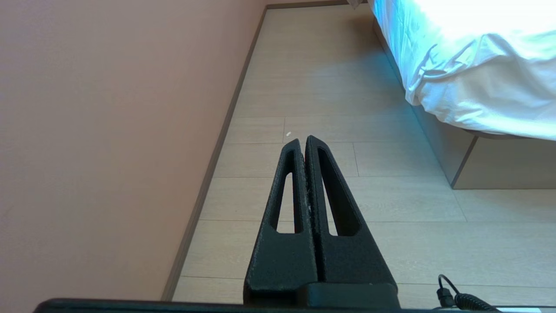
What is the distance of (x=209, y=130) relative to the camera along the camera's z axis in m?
1.113

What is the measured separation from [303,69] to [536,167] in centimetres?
117.3

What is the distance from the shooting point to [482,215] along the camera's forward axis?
88.9 centimetres

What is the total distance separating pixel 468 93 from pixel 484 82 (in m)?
0.038

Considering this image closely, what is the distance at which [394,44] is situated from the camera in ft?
3.351

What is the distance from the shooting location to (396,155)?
1110mm

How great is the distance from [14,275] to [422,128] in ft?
4.183

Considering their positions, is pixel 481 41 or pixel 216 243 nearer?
pixel 481 41

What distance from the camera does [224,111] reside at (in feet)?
4.271

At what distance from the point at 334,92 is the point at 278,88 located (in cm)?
30.6

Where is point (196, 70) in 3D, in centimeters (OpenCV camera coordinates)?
(-28.6, -32.0, 99.9)

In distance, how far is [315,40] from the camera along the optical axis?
6.425 feet

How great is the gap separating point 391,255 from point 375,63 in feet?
3.954

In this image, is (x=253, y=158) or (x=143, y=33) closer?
(x=143, y=33)

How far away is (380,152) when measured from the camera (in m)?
1.131

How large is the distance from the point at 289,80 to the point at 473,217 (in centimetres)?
109.9

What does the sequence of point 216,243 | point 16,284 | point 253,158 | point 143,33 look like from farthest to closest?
1. point 253,158
2. point 216,243
3. point 143,33
4. point 16,284

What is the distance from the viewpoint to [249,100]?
148.2 centimetres

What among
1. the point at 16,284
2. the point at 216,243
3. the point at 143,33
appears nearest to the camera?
the point at 16,284

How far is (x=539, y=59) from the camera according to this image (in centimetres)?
60.5

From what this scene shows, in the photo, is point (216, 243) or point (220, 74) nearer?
point (216, 243)

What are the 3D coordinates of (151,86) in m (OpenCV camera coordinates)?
(-0.320, -0.188, 0.711)

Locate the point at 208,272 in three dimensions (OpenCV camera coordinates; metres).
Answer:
(-0.208, 0.334, 0.847)
